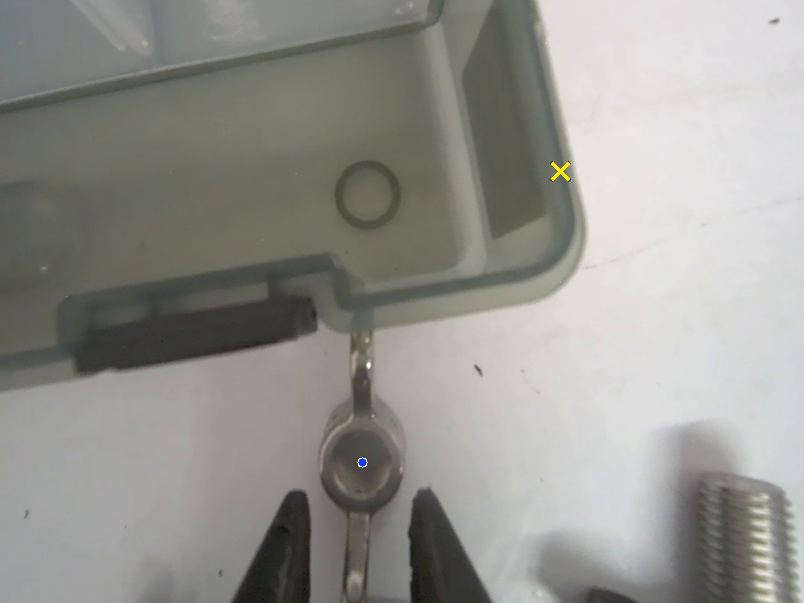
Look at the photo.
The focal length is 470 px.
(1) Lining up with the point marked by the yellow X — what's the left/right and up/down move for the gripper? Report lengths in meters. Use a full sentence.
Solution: Depth aside, aligning with the point marked by the yellow X needs a move of 0.028 meters to the right and 0.068 meters up.
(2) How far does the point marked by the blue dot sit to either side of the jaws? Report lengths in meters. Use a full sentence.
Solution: The lateral offset of the point marked by the blue dot from the gripper fingertips is 0.001 meters to the right.
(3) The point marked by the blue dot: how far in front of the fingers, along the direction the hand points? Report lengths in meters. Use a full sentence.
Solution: Along the tool axis, the point marked by the blue dot sits beyond the tool tip by 0.008 meters.
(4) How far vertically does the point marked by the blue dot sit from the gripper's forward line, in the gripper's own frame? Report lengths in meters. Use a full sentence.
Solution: The TCP, moving up or down in the tool frame to center on the point marked by the blue dot, needs to go 0.007 meters up.
